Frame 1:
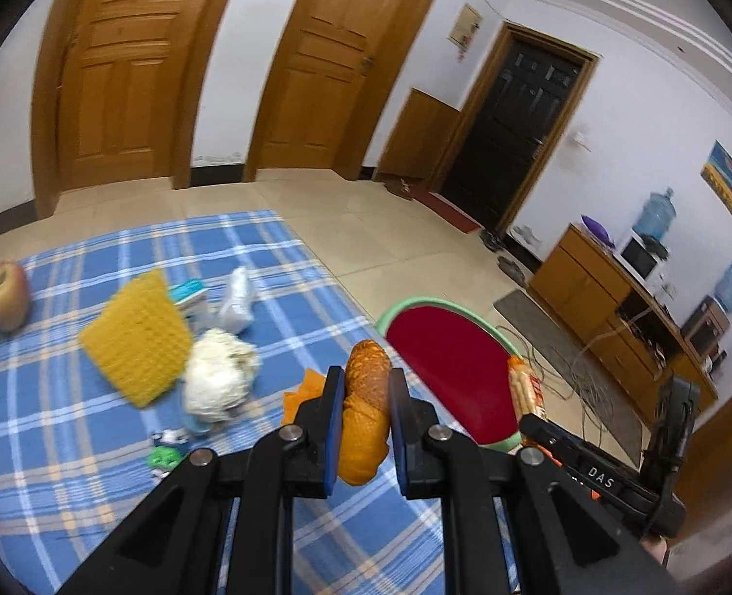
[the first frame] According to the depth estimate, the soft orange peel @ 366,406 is 10 centimeters from the camera.
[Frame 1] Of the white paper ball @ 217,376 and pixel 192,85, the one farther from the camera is pixel 192,85.
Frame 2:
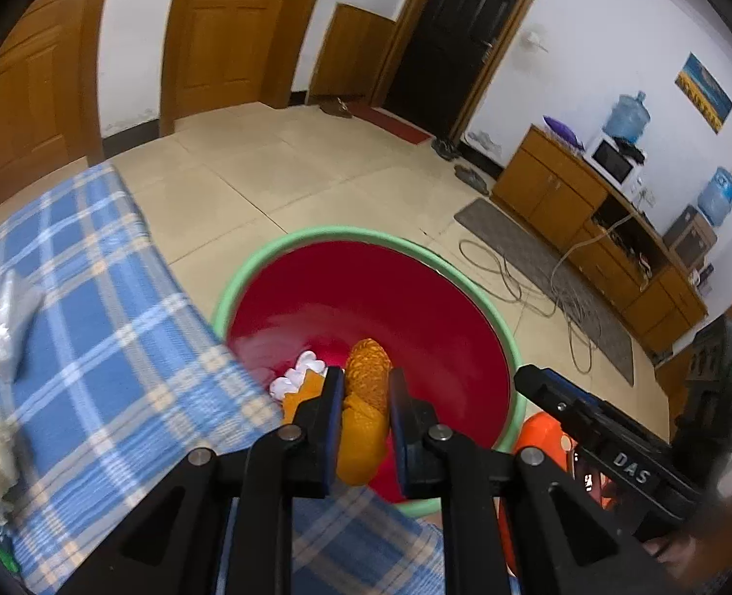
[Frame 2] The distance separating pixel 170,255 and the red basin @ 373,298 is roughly 82 centimeters.
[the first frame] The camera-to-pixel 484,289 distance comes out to 170 centimeters.
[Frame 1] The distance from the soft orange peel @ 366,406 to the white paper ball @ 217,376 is 12 centimeters.
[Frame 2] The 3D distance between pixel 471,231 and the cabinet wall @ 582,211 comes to 72 centimeters.
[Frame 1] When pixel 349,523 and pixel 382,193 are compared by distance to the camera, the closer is pixel 349,523.
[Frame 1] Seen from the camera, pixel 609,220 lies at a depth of 165 centimeters.
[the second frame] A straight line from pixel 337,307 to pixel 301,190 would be 102 centimeters long.
